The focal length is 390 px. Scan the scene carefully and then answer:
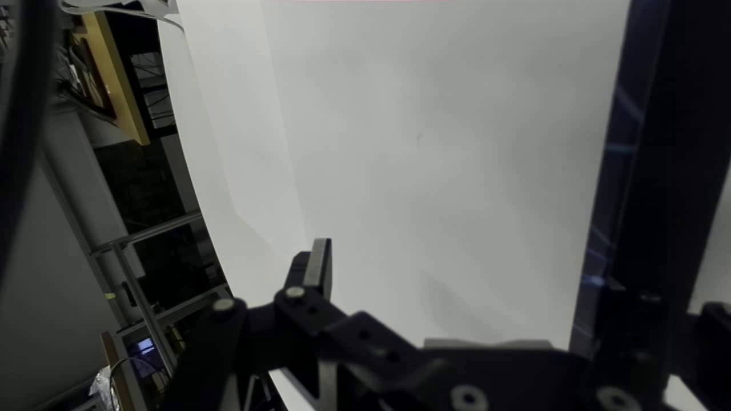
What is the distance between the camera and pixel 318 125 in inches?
9.25

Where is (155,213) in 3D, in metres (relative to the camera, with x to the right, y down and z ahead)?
(-2.225, 0.097, 4.255)

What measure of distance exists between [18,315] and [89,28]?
12.287ft

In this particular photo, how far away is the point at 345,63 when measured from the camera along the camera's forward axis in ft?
0.656

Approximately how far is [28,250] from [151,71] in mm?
2541

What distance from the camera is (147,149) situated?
4.103 metres

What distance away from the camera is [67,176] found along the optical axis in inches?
146.18

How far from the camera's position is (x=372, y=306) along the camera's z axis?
0.270 m

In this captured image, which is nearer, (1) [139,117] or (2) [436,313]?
(2) [436,313]

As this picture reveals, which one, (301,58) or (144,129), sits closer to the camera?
(301,58)

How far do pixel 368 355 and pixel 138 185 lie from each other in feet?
15.266

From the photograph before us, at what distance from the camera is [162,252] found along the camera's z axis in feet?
14.154

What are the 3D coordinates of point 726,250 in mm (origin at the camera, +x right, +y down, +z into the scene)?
(134, 17, 143)

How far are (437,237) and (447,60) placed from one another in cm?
8.7

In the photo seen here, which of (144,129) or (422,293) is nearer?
(422,293)

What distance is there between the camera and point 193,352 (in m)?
0.090

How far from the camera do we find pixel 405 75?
17.8 cm

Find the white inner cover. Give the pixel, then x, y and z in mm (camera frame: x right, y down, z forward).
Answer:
(445,170), at (40, -16, 183)
